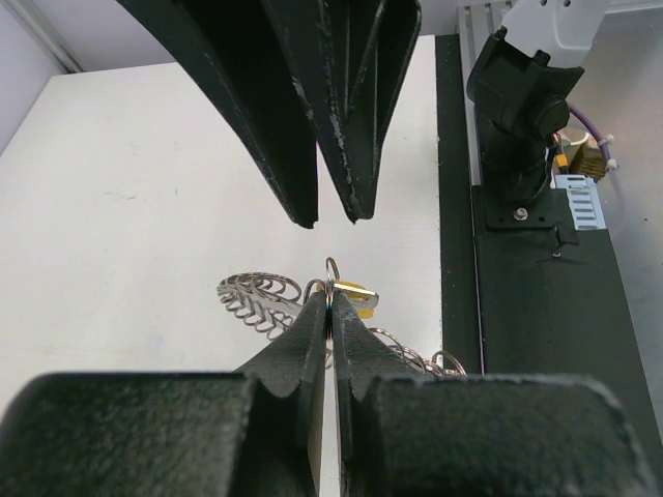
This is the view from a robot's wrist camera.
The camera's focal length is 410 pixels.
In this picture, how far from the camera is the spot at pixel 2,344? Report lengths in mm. roughly 480 mm
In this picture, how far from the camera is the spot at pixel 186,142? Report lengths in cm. roughly 59.6 cm
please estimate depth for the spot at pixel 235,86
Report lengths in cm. roughly 13.1 cm
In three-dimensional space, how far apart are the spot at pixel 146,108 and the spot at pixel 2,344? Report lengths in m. roughly 0.397 m
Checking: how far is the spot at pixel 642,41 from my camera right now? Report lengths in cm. roughly 52.9 cm
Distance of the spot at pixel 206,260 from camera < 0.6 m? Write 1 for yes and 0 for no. 1
